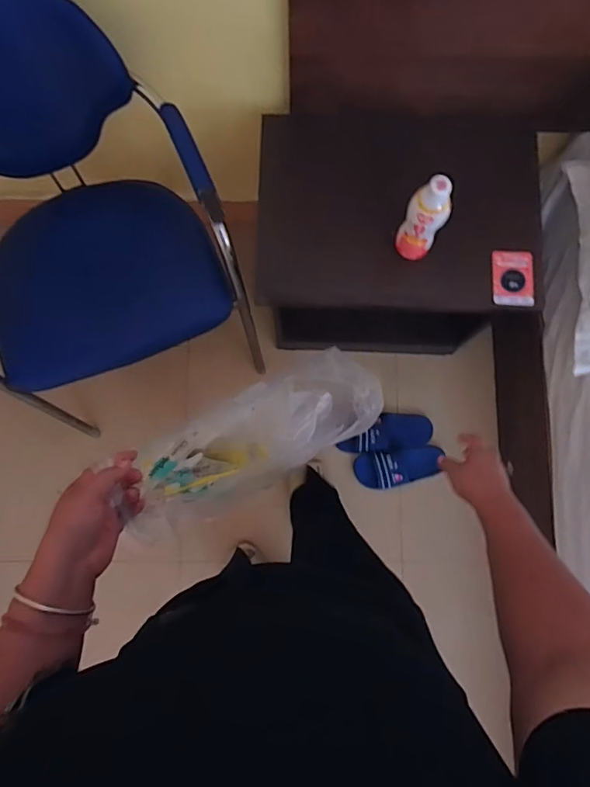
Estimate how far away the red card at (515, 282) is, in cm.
93.1
